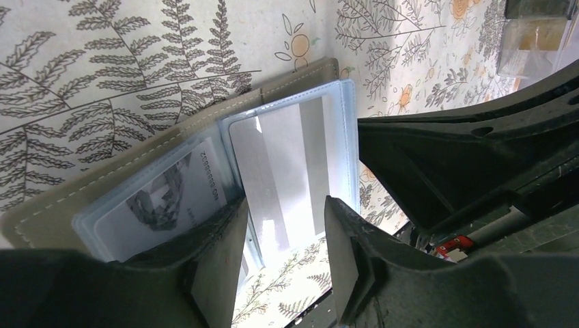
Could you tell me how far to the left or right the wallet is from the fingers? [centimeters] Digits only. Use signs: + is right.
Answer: -1.9
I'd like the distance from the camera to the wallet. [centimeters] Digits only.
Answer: 13.5
